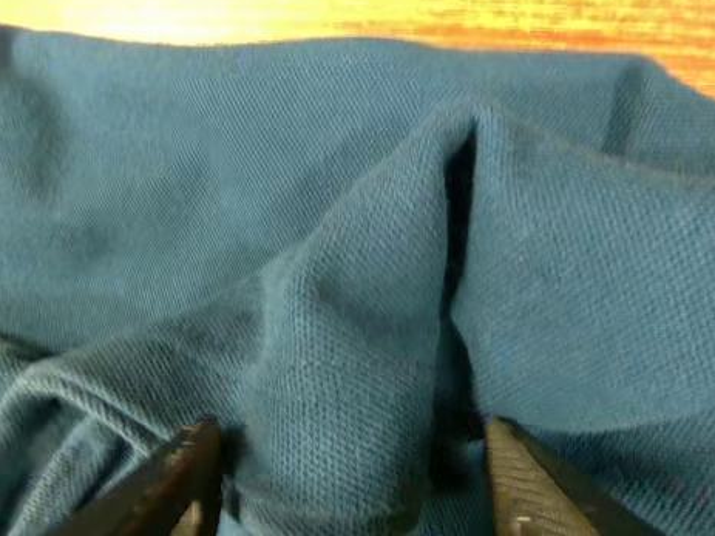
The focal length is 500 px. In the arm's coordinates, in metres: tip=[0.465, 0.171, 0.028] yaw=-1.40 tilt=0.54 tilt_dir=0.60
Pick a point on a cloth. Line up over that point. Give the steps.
Cloth: pixel (349, 243)
Spot straight below the gripper: (363, 440)
Error right in the picture ≈ -0.002 m
Error up in the picture ≈ 0.037 m
Picture right, in the arm's axes = (cos(yaw), sin(yaw)) = (cos(-1.40), sin(-1.40)) = (0.170, -0.985)
Picture up, in the arm's axes = (-sin(yaw), cos(yaw)) = (0.985, 0.170)
Move = error right · picture right + error up · picture up = -0.002 · (0.170, -0.985) + 0.037 · (0.985, 0.170) = (0.036, 0.008) m
Goal = tip + move = (0.465, 0.171) + (0.036, 0.008) = (0.501, 0.179) m
Length of the move = √(0.036² + 0.008²) = 0.037 m
Lined up before the move (within 0.02 m)? 0.037 ≥ 0.02, so no
